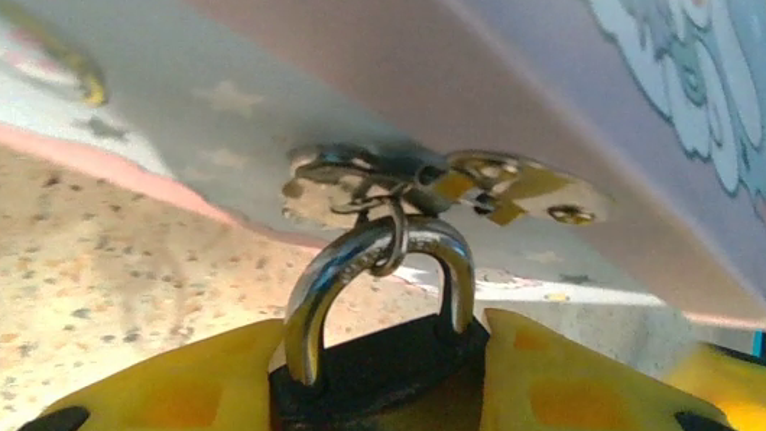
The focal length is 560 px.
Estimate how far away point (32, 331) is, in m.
0.11
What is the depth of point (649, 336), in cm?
31.9
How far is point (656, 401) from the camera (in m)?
0.06
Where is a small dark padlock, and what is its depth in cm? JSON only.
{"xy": [379, 410], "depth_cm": 7.1}
